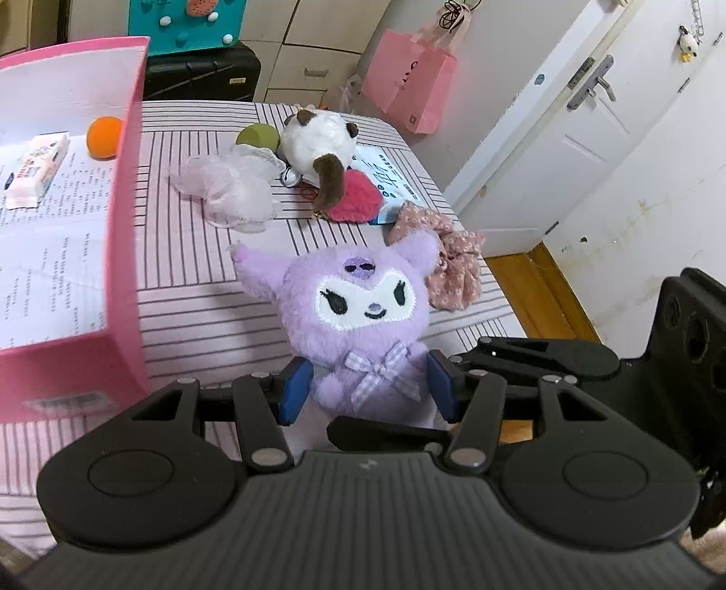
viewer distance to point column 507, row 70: 687 millimetres
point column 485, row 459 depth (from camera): 56 millimetres
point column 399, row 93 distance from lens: 906 millimetres
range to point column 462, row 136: 857 millimetres
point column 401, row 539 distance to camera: 39 millimetres
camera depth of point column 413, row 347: 146 millimetres
